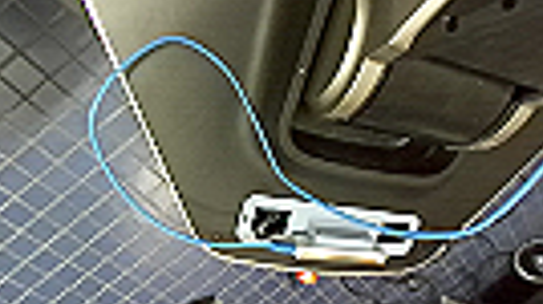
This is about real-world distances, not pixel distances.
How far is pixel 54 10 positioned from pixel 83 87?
0.126m

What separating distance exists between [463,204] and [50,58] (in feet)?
2.198

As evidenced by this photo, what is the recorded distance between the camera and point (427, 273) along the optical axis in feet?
3.426

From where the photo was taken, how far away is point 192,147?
350 millimetres

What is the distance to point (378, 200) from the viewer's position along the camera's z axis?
415mm

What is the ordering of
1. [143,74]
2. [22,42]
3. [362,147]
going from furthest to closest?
[22,42], [362,147], [143,74]

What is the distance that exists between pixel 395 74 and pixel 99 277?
2.650 feet

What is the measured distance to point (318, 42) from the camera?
30.5 centimetres

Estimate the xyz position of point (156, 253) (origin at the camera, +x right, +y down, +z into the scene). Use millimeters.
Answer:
(-266, 233, 820)

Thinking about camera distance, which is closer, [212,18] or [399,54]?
[399,54]

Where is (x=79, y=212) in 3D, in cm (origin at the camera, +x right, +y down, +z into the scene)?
(-39.7, 12.6, 73.6)

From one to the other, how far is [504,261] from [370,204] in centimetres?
97.6

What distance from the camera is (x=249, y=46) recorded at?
34.7 cm

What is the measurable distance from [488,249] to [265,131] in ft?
3.352

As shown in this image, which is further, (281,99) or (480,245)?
(480,245)

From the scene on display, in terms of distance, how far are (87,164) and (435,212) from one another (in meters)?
0.619

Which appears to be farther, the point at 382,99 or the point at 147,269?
the point at 147,269

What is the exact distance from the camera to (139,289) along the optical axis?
847mm

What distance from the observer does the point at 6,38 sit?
0.583 metres

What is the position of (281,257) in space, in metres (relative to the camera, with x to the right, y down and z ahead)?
(0.011, 0.112, 0.382)

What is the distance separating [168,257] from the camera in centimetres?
83.2

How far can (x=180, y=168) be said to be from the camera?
352mm

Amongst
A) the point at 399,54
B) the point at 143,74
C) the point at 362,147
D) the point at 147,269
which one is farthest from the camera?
the point at 147,269
